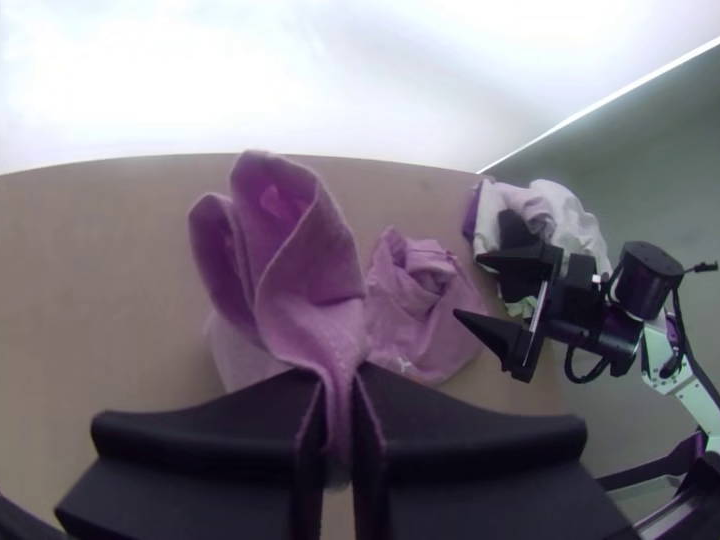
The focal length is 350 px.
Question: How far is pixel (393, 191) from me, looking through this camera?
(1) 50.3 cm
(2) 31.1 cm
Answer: 1

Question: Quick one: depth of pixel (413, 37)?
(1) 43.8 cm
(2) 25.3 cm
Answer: 1

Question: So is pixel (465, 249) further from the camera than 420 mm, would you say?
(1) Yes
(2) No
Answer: 1

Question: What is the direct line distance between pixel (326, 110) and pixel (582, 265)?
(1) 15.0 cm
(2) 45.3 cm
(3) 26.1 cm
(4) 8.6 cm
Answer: 2

